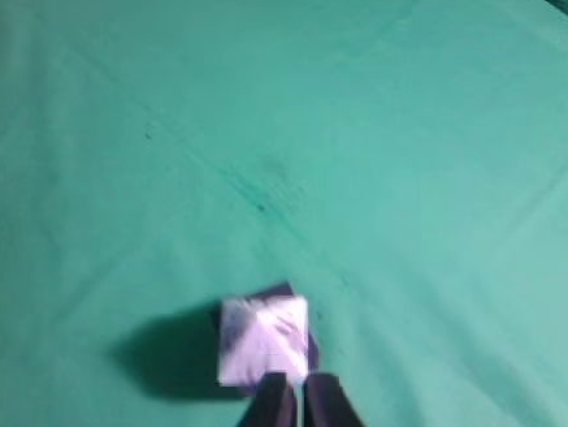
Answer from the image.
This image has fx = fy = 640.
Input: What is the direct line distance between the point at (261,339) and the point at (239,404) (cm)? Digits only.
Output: 9.3
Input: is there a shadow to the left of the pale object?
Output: yes, a dark one
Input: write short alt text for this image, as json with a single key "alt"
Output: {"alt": "blurry view of a small pale squarish object on a green surface, with dark gripper tips at the bottom edge"}
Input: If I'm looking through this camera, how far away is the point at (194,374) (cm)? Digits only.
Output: 49.3
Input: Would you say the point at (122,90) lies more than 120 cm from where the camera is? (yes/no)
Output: no
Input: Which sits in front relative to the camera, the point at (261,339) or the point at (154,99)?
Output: point at (261,339)
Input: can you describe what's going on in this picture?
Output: it's a blurry close view of a green, slightly wrinkled surface that looks like cloth. near the bottom there's a small pale, squarish object with darker parts peeking out behind it, and it casts a shadow to the left. the dark tips of a gripper show at the bottom edge, right by the object.
